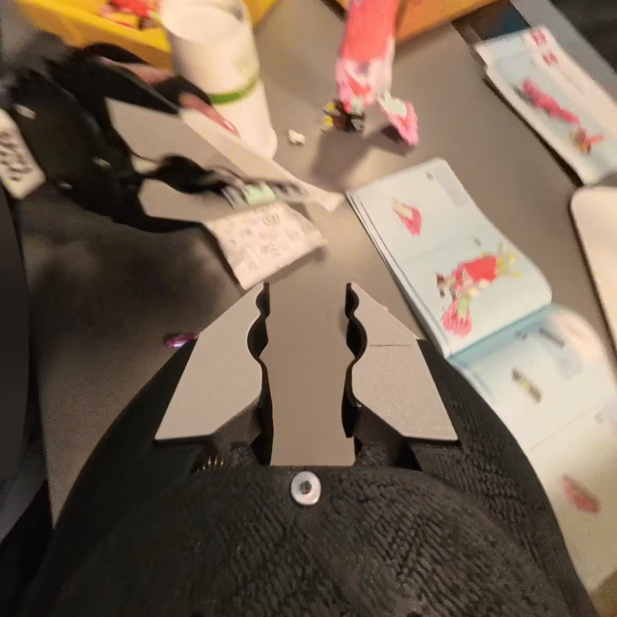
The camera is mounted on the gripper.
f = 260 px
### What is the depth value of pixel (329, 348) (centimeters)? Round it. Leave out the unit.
24

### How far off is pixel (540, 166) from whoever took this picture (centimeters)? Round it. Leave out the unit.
31

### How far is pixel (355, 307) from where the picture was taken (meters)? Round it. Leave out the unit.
0.11

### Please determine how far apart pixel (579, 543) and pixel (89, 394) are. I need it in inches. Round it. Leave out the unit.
16

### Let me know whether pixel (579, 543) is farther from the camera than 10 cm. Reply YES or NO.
YES

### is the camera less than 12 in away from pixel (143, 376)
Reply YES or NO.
YES

